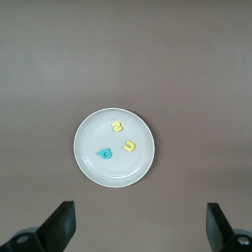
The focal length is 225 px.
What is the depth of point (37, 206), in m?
0.595
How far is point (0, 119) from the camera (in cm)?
56.8
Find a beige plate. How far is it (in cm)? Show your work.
Position in the image: (116, 173)
Edges: (73, 147), (154, 147)
Apparent size = 154 - 73 = 81 px
Real size ≈ 20.0 cm
Distance from the camera = focal length × real size / apparent size = 225 × 20.0 / 81 = 55.6 cm
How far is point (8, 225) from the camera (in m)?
0.604
